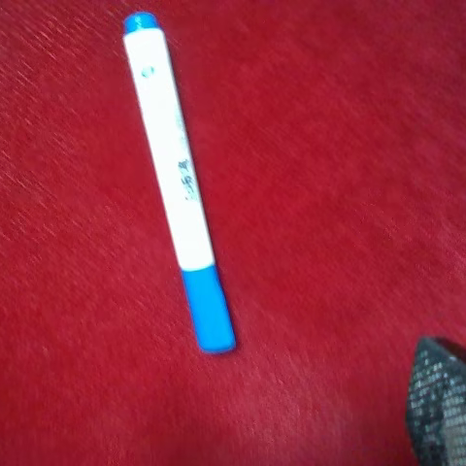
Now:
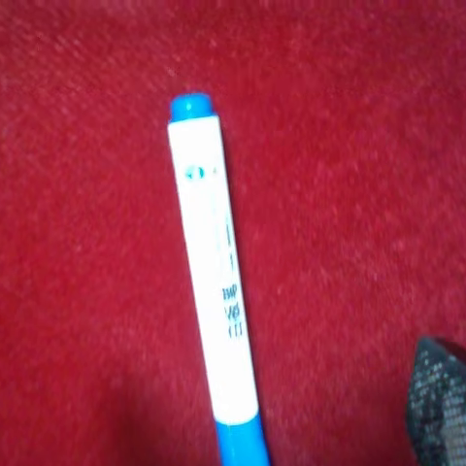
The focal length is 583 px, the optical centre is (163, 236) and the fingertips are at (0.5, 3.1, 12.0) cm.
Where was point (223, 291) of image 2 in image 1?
[179, 164]
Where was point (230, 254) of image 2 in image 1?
[181, 136]
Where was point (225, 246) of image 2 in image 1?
[176, 129]
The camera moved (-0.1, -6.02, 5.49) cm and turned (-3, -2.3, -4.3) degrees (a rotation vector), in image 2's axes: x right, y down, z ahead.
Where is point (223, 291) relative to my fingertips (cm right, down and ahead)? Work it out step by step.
In image 1: (179, 164)
Lens distortion: small
Without the rotation = (179, 164) rotated by (3, 2.3, 4.3) degrees = (209, 135)
Parallax in y = 135 - 291 = -156 px
Pixels from centre = 135 - 236 = -101 px
Depth = (focal length * move down - pixels from centre * move ahead) / parallax = (583 * (-6.02) - (-101) * 5.49) / (-156) = (-3509.66 - (-554.49)) / (-156) = -2955.17 / (-156) = 18.9 cm
Right of the camera = (x - centre x) * depth / focal length = (223 - 163) * 18.9 / 583 = 1.9 cm
Down from the camera = (y - centre y) * depth / focal length = (291 - 236) * 18.9 / 583 = 1.8 cm
From the fingertips = (right, down, depth) - fingertips = (1.9, 1.8, 18.9) - (0.5, 3.1, 12.0) = (1.4, -1.3, 6.9) cm
Would the fingertips close on that exact spot? no
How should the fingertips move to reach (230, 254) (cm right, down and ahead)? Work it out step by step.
In image 1: (181, 136)
Lens distortion: small
Without the rotation = (181, 136) rotated by (3, 2.3, 4.3) degrees = (213, 107)
Parallax in y = 107 - 254 = -147 px
Pixels from centre = 107 - 236 = -129 px
Depth = (focal length * move down - pixels from centre * move ahead) / parallax = (583 * (-6.02) - (-129) * 5.49) / (-147) = (-3509.66 - (-708.21)) / (-147) = -2801.45 / (-147) = 19.1 cm
Right of the camera = (x - centre x) * depth / focal length = (230 - 163) * 19.1 / 583 = 2.2 cm
Down from the camera = (y - centre y) * depth / focal length = (254 - 236) * 19.1 / 583 = 0.6 cm
From the fingertips = (right, down, depth) - fingertips = (2.2, 0.6, 19.1) - (0.5, 3.1, 12.0) = (1.7, -2.5, 7.1) cm
Would the fingertips close on that exact spot? no
